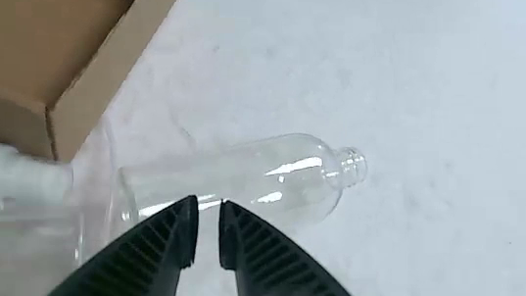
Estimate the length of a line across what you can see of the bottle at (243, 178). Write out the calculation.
Real size ~ 13.0 cm
Opposite edges: (118, 182), (365, 175)
Size in pixels = sqrt((365 - 118)**2 + (182 - 175)**2) = 247 px
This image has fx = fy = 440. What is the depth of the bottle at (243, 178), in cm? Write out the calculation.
Distance from the camera = focal length * real size / size in pixels = 440 * 13.0 / 247 = 23.2 cm
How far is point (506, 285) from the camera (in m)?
0.23
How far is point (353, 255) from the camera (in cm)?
21.5
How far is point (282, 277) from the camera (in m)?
0.10
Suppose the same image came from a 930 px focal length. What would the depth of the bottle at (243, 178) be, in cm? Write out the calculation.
Distance from the camera = focal length * real size / size in pixels = 930 * 13.0 / 247 = 48.9 cm
